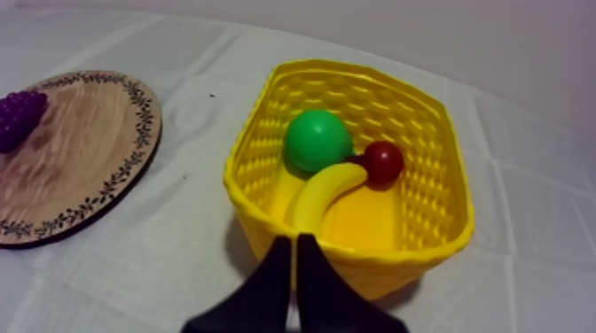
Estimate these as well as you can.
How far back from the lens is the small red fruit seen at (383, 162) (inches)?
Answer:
Around 13.8 in.
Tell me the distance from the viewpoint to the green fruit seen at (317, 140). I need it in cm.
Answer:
The depth is 33.5 cm.
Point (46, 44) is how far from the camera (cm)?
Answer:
It's about 50.1 cm away.
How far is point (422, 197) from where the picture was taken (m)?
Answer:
Looks like 0.314 m.
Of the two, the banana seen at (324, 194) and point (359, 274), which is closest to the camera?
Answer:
Should be point (359, 274).
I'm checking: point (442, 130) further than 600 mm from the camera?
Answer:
No
